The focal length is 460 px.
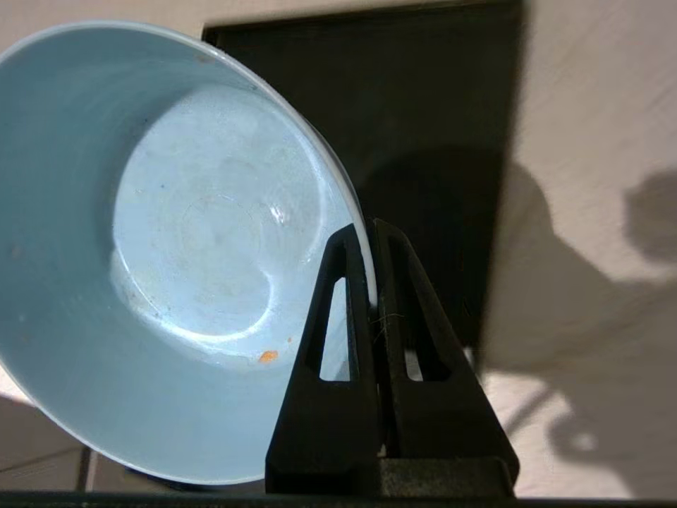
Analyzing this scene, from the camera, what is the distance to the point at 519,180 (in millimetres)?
287

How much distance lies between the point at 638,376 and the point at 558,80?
18.1 centimetres

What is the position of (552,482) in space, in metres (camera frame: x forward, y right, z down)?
(0.253, 0.119, 0.128)

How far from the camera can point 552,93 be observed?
28.8 centimetres

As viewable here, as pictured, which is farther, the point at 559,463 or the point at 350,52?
the point at 350,52

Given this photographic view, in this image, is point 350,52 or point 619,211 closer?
point 619,211

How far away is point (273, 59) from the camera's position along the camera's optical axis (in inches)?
14.44

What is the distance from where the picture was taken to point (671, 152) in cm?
25.8

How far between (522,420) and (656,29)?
0.799 feet

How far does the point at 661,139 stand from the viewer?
26.1 centimetres

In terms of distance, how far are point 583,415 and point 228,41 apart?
381mm

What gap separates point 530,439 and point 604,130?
187mm

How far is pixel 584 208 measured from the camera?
10.64 inches

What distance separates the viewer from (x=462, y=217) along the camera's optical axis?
292 millimetres

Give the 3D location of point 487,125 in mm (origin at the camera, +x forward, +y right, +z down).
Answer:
(297, 96, -83)

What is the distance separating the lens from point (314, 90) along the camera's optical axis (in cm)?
34.5

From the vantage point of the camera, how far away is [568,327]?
0.263m

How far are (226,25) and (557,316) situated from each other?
1.153 feet

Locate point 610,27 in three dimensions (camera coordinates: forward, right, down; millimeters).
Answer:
(281, 167, -139)

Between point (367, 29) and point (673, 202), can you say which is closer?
point (673, 202)

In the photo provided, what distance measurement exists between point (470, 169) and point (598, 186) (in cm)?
7.4
